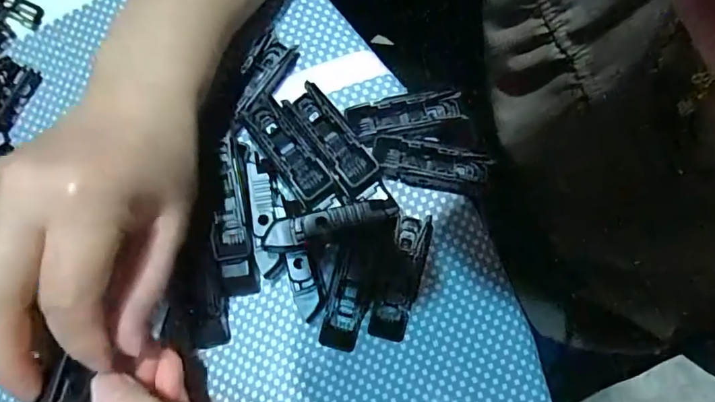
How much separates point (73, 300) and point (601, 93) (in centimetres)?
26.3

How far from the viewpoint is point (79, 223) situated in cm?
15.8

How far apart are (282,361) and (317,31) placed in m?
0.191

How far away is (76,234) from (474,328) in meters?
0.189

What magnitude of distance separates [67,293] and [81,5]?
218mm

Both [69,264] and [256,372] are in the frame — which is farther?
[256,372]

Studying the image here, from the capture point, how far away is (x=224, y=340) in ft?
0.830

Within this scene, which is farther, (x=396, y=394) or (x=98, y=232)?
(x=396, y=394)

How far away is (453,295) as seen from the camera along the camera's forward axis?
0.250 meters

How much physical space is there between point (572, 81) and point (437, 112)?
76mm

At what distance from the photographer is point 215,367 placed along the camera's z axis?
25.2cm

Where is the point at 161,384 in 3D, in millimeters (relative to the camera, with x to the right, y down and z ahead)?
(-89, 83, 210)

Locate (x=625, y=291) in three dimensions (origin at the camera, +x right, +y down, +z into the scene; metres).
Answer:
(0.158, 0.053, 0.273)

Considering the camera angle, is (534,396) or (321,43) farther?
(321,43)

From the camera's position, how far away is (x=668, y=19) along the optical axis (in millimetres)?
209

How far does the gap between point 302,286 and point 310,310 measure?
0.013 metres

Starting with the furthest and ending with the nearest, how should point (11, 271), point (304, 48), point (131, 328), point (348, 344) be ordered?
point (304, 48)
point (348, 344)
point (131, 328)
point (11, 271)

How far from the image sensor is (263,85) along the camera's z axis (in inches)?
10.34

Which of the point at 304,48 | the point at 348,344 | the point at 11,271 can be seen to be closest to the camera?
the point at 11,271

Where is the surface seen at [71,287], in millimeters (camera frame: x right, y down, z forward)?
(-97, 29, 158)

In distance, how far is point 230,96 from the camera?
0.931 feet

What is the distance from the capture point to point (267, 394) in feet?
0.810

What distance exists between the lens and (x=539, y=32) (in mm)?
252
